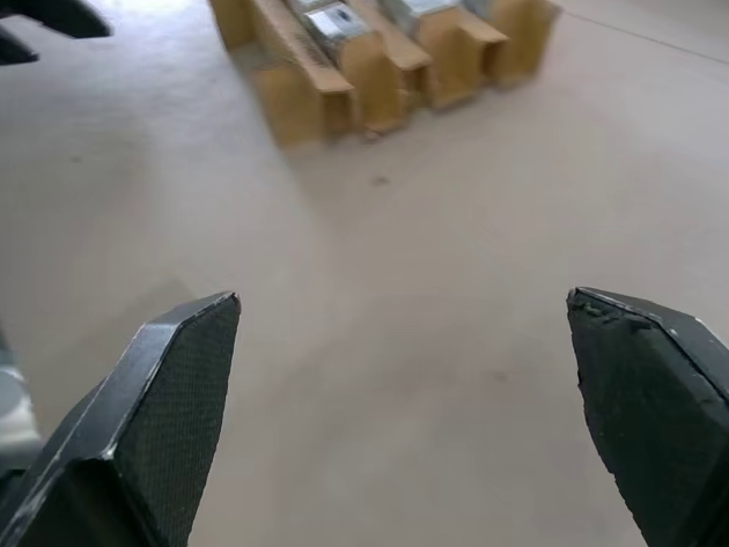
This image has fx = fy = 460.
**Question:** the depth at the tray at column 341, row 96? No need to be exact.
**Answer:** 9 inches, roughly.

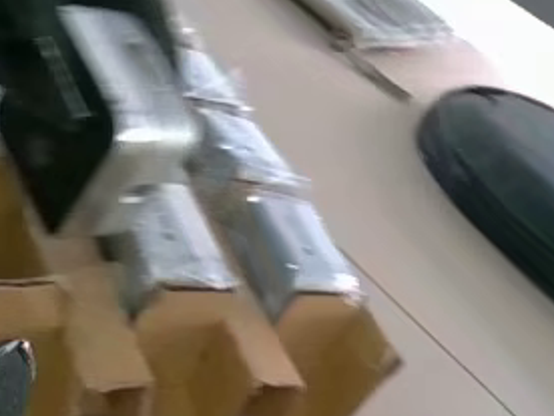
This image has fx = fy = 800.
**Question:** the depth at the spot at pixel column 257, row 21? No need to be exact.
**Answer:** 20 inches, roughly.

